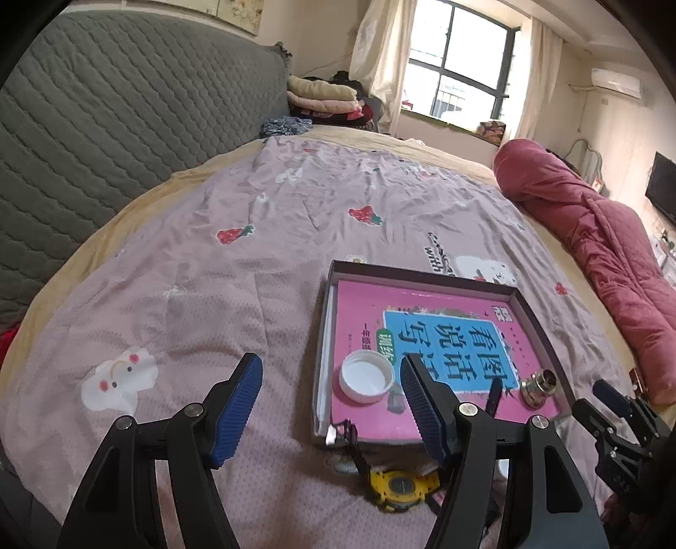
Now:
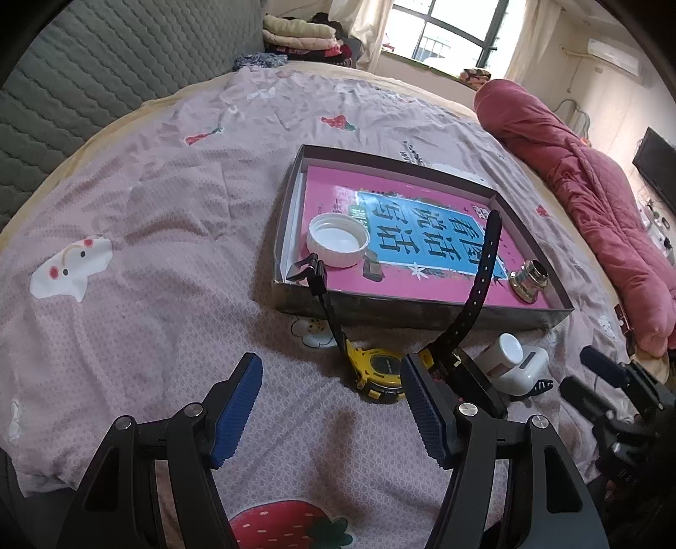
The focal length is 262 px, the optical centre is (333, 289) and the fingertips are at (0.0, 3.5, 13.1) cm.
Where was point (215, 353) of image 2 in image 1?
[264, 480]
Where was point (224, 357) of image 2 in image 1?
[272, 482]
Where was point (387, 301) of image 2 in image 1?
[404, 443]
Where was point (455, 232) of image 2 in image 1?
[474, 346]
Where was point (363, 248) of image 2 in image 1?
[389, 387]
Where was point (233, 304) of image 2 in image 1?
[279, 444]
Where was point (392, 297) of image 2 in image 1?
[409, 441]
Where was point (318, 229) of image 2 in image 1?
[349, 364]
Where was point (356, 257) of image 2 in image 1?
[382, 395]
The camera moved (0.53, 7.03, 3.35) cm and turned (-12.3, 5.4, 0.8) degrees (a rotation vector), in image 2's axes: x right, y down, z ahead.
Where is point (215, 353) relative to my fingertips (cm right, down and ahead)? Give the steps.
In image 1: (264, 480)
Lens distortion: too large to triangulate
Depth by eye ≈ 14.1 cm
Right of the camera ≈ -7.0 cm
Down from the camera ≈ 3.8 cm
Offset = (right, down, depth) - fingertips = (-7.0, 3.8, 14.1) - (0.0, 3.5, 13.1) = (-7.0, 0.3, 1.0) cm
If I closed now, would that point be between the fingertips? no
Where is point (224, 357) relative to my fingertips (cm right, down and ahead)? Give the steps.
In image 1: (272, 482)
Lens distortion: too large to triangulate
Depth by eye ≈ 14.2 cm
Right of the camera ≈ -6.5 cm
Down from the camera ≈ 4.0 cm
Offset = (right, down, depth) - fingertips = (-6.5, 4.0, 14.2) - (0.0, 3.5, 13.1) = (-6.5, 0.5, 1.1) cm
If I closed now, would that point be between the fingertips? no
